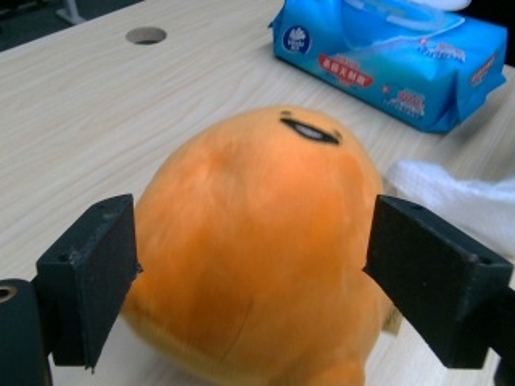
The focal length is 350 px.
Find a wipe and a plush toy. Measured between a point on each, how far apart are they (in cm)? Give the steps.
Wipe: at (412, 57), depth ≈ 29.3 cm
Plush toy: at (256, 303), depth ≈ 11.8 cm
Difference across the image ≈ 21.4 cm
Depth difference = 29.3 - 11.8 = 17.5 cm
Distance = √(difference across the image² + depth difference²) = √(21.4² + 17.5²) = 27.6 cm
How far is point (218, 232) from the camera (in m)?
0.125
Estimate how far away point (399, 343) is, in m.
0.195
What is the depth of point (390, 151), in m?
0.299
